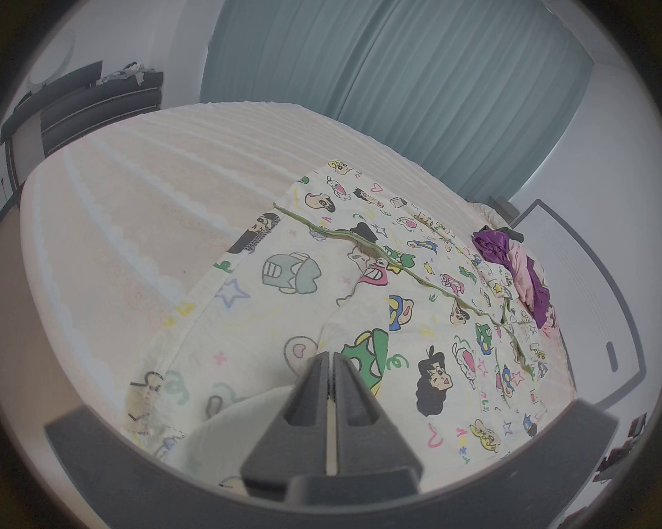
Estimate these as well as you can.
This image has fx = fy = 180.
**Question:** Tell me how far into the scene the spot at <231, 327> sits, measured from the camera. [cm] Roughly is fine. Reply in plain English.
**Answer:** The depth of the spot at <231, 327> is 10cm.

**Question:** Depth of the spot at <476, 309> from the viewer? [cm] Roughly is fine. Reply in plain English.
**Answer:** The depth of the spot at <476, 309> is 22cm.

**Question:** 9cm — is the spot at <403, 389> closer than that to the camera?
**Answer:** No.

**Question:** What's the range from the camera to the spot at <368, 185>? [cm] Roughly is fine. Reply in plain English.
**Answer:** The estimated depth of the spot at <368, 185> from the camera is 33cm.

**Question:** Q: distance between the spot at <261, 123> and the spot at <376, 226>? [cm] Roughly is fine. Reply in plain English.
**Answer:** The spot at <376, 226> lies at a distance from the spot at <261, 123> of about 46cm.

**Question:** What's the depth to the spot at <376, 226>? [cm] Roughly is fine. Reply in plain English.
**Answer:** The spot at <376, 226> has a depth from the camera of 24cm.

